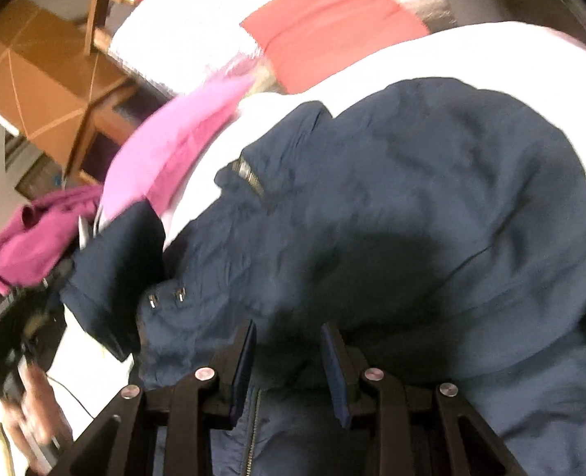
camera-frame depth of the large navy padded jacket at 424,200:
5 inches
